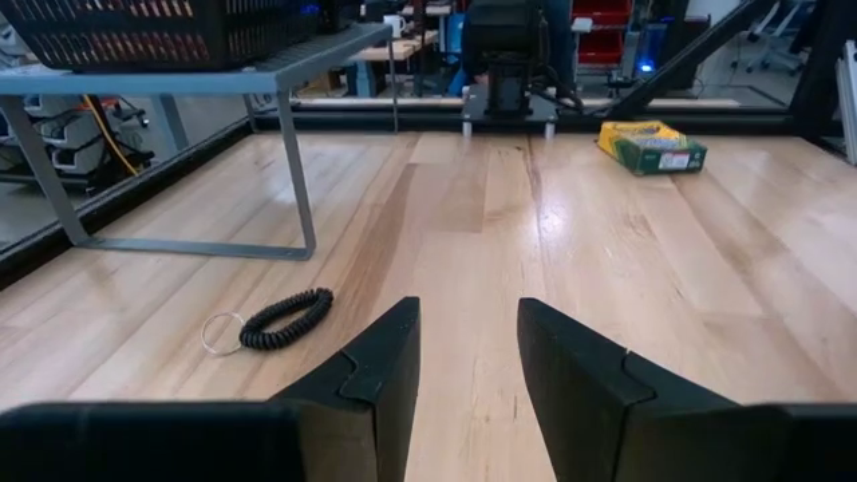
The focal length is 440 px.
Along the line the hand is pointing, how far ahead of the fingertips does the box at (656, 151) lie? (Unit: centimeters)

34.8 cm

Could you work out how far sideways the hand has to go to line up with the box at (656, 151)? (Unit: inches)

right: 8.5 in

